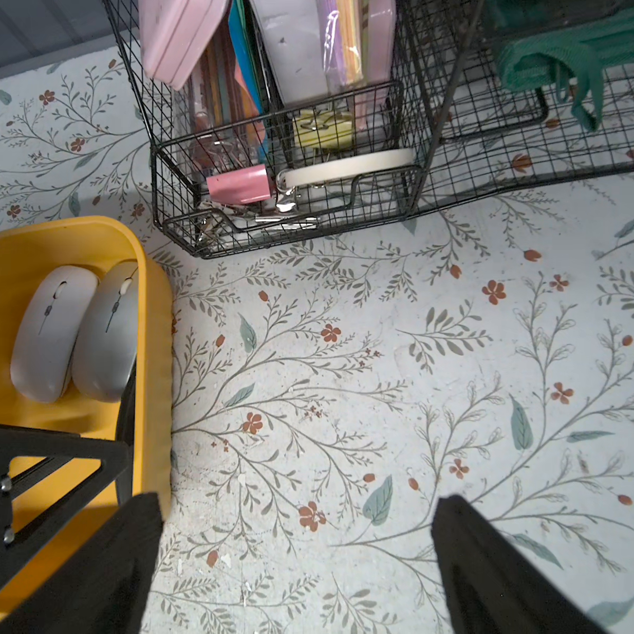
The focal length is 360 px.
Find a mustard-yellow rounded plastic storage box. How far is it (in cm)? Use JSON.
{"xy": [17, 256], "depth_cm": 29.4}
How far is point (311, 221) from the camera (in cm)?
30.3
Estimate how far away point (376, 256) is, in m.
0.296
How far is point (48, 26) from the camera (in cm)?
39.5
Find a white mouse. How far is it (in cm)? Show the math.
Position in the image: (53, 318)
Endpoints: (21, 323), (75, 339)
Size in pixels = sqrt((75 - 21)^2 + (339 - 323)^2) = 56 px
Real size ≈ 4.9 cm
Distance = focal length * real size / size in pixels = 360 * 4.9 / 56 = 31.5 cm
